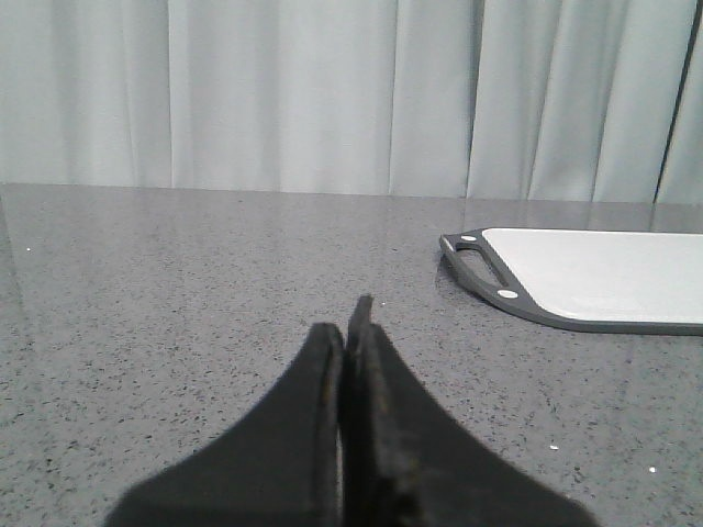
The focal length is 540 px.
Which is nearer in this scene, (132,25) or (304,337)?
(304,337)

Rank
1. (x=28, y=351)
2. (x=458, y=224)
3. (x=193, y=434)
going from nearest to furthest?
(x=193, y=434) → (x=28, y=351) → (x=458, y=224)

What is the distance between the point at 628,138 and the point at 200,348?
0.67m

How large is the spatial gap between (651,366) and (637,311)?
0.07 meters

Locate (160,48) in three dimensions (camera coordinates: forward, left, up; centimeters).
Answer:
(69.8, 24.7, 24.5)

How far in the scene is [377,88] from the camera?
71.9 centimetres

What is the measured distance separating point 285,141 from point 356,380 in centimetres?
66.7

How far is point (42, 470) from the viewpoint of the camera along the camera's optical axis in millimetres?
238

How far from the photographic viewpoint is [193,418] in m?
0.28

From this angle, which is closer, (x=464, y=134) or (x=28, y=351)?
(x=28, y=351)

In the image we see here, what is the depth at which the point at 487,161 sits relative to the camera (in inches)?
29.87

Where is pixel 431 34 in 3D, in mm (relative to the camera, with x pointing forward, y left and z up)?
(697, -101, 264)

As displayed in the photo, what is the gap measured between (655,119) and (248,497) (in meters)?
0.83

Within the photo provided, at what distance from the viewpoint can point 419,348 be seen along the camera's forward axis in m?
0.35

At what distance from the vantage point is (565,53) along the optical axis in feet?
2.34

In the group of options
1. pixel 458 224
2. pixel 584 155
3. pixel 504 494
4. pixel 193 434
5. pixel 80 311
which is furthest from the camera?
pixel 584 155

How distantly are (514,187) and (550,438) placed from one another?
55.2 cm

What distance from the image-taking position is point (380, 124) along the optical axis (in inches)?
29.01

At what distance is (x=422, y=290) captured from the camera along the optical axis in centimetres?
44.3

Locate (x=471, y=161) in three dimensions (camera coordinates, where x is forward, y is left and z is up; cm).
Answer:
(75.6, -16.7, 10.8)

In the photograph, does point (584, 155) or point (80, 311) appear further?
point (584, 155)

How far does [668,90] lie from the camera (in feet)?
2.40

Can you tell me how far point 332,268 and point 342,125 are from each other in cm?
31.0
